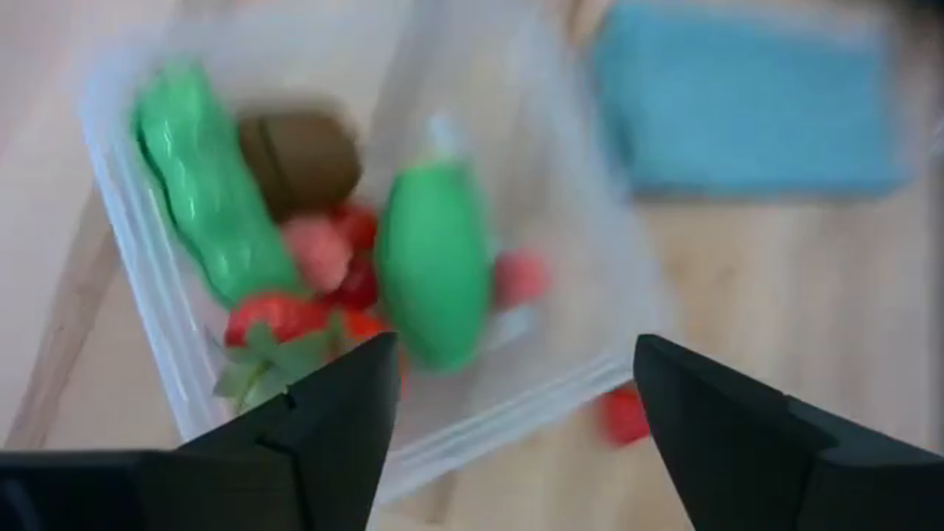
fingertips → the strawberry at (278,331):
68 mm
